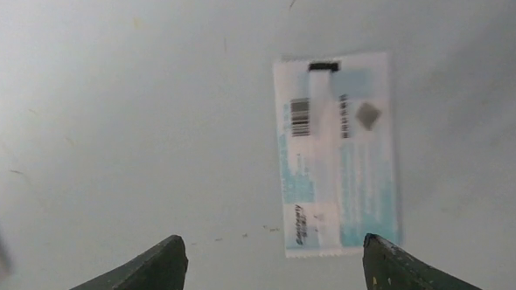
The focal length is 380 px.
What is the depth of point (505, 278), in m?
0.195
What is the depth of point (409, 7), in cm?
18.9
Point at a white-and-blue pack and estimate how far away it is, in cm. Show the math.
Location: (332, 92)
Endpoints: (330, 58), (343, 254)
Apparent span = sqrt((343 - 330)^2 + (254 - 58)^2) = 196 px
True span: about 10.3 cm
Distance = focal length * true span / apparent span = 380 * 10.3 / 196 = 20.0 cm
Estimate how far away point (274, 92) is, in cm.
20.0
